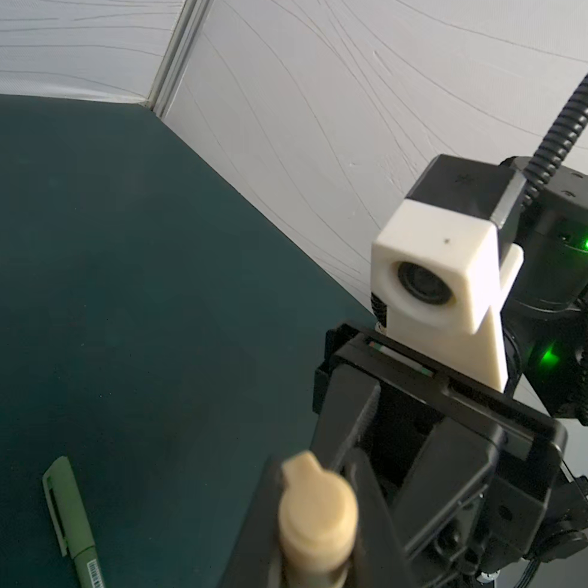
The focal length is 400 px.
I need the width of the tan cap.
1.3 cm

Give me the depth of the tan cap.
6.9 cm

